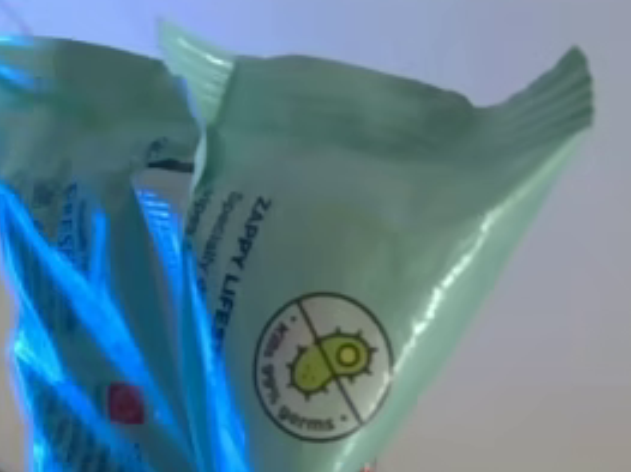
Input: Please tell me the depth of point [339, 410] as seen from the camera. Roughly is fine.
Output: Approximately 8cm.
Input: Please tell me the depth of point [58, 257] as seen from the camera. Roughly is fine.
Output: Approximately 11cm.
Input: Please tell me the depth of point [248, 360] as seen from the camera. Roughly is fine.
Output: Approximately 8cm.
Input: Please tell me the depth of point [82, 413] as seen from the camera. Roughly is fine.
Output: Approximately 11cm.
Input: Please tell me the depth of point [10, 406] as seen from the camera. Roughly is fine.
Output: Approximately 31cm.
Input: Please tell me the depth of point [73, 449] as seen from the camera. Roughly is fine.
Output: Approximately 11cm.
